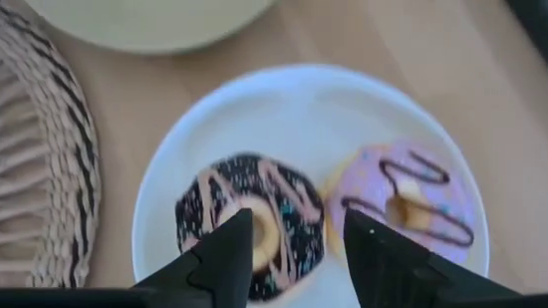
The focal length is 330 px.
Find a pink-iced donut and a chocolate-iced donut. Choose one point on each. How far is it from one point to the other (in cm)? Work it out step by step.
Pink-iced donut: pixel (398, 183), depth ≈ 17.6 cm
Chocolate-iced donut: pixel (246, 180), depth ≈ 17.1 cm
Difference across the image ≈ 8.2 cm
Depth difference = 17.6 − 17.1 = 0.5 cm
Distance = √(difference across the image² + depth difference²) = √(8.2² + 0.5²) = 8.2 cm
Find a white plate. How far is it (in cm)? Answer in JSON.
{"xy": [298, 114], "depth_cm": 20.8}
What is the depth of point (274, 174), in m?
0.171
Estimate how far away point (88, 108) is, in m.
0.209
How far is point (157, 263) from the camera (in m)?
0.178
